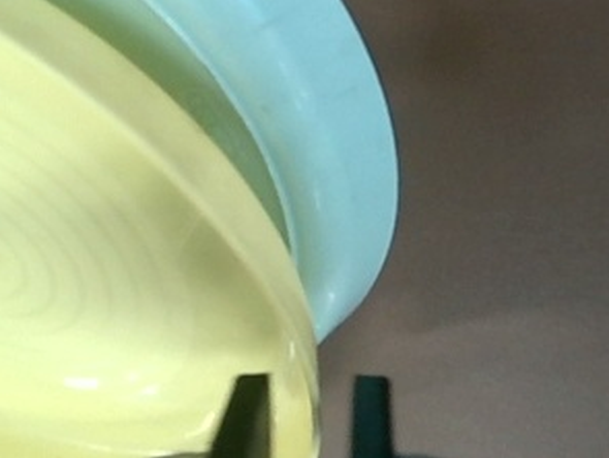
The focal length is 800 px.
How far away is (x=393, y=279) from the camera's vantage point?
0.635 ft

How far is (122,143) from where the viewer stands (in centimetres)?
14.2

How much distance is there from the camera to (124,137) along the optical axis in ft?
0.432

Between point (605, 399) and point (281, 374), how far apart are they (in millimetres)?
83

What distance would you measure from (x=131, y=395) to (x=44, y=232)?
0.180ft

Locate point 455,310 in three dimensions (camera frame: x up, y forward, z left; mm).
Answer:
(-19, 194, -37)

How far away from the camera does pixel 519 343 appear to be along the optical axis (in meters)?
0.195

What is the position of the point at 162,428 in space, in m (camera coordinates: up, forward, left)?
(-0.050, 0.212, 0.036)

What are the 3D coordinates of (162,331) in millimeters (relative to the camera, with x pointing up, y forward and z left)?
(-22, 183, 31)

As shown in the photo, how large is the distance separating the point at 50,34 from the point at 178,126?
0.025 metres

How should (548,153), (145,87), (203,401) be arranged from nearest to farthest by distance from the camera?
(145,87) → (548,153) → (203,401)

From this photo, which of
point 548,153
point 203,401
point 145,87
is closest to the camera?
point 145,87

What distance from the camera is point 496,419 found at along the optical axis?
21.8 centimetres

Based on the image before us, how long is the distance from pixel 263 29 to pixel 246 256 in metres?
0.040

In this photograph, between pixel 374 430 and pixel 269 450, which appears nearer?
pixel 374 430

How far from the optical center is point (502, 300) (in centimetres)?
18.6

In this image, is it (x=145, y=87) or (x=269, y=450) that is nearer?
(x=145, y=87)

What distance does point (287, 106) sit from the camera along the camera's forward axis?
147mm

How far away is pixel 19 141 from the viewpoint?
152 millimetres

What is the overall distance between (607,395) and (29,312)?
0.461ft

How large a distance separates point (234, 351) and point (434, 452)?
0.088m

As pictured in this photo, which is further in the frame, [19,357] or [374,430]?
[19,357]

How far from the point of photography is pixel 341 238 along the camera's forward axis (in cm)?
17.0
